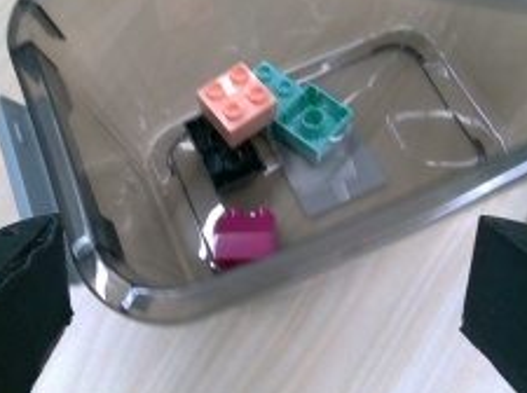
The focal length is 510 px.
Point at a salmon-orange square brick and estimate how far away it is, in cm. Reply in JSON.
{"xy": [237, 104], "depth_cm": 26.9}
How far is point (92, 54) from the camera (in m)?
0.252
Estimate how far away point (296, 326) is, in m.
0.282
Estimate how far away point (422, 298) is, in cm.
27.6
